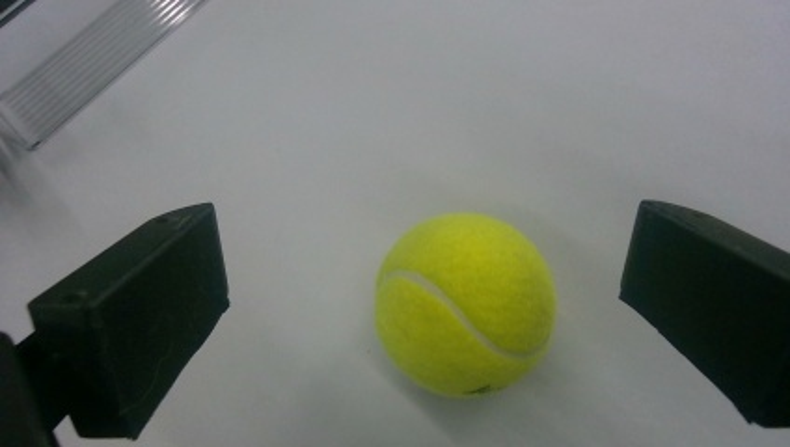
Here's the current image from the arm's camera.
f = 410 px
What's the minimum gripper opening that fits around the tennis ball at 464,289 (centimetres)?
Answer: 5.9
